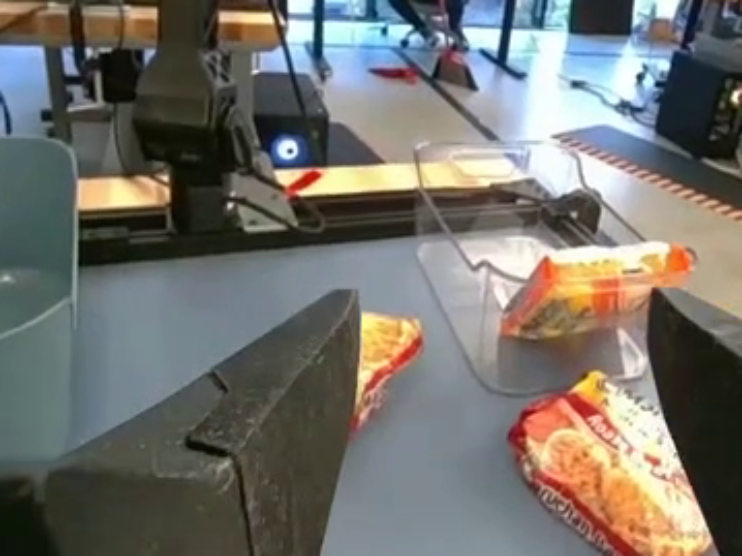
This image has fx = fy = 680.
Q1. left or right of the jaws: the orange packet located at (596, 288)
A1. right

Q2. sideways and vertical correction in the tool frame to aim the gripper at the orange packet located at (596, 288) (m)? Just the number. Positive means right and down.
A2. 0.083, 0.156

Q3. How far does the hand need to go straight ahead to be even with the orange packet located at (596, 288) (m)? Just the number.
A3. 0.314

